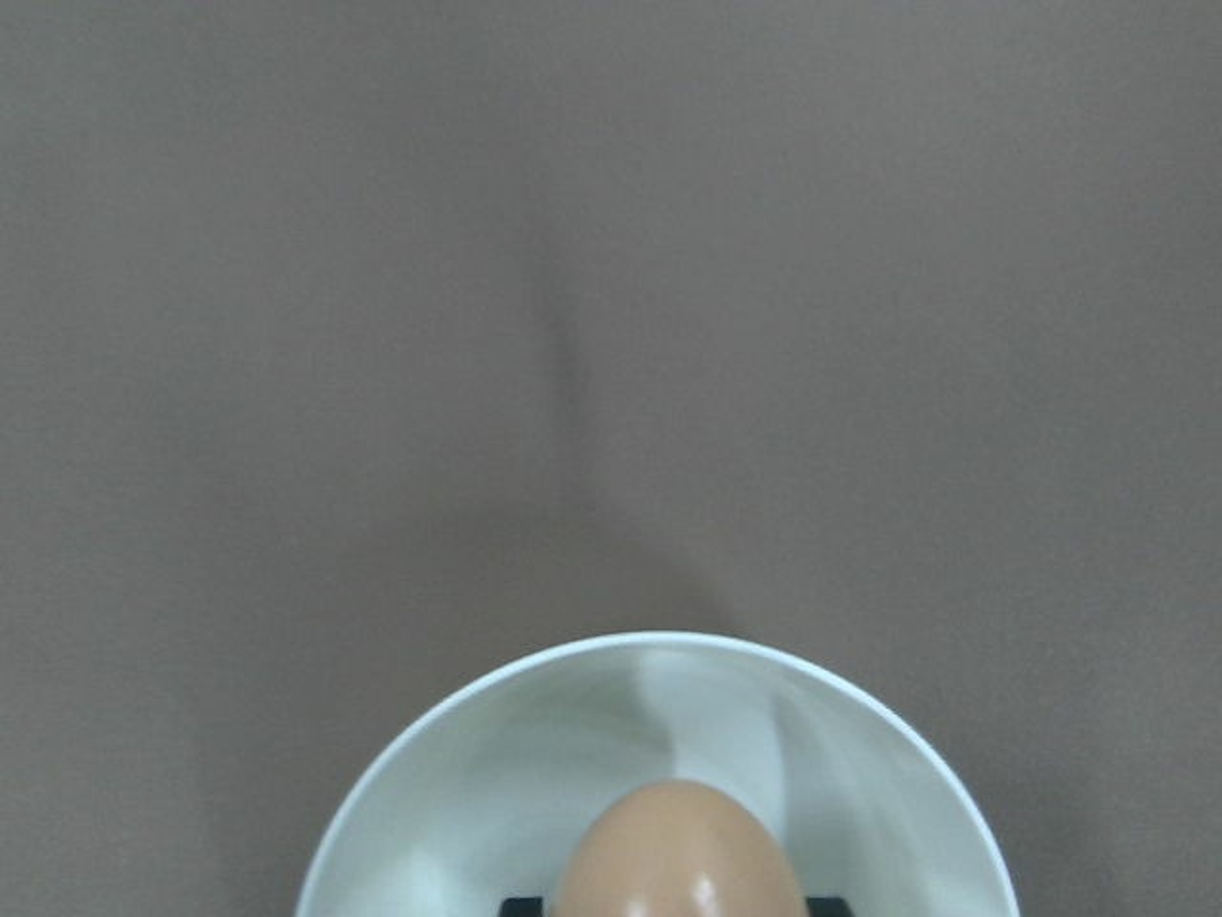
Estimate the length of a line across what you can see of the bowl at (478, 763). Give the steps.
Actual size ≈ 9.6 cm
Edges: (363, 774), (953, 774)
Size in pixels = 953 - 363 = 590 px
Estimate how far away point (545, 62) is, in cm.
18.7
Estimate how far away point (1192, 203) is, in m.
0.192
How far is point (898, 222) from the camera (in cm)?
19.0
